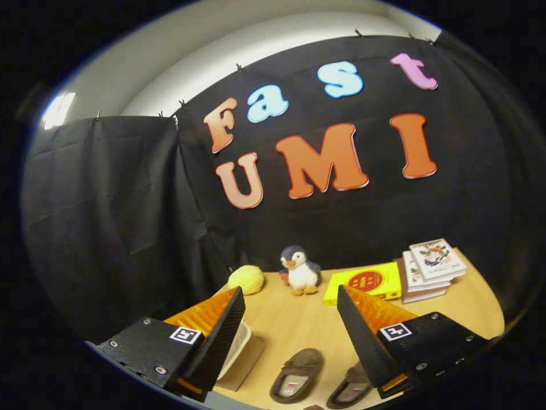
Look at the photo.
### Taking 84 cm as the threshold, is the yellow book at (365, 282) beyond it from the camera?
Nope

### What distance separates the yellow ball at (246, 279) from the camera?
Around 73.8 cm

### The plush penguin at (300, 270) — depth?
Around 66.3 cm

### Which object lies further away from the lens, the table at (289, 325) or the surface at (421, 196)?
The surface at (421, 196)

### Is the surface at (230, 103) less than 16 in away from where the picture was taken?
Nope

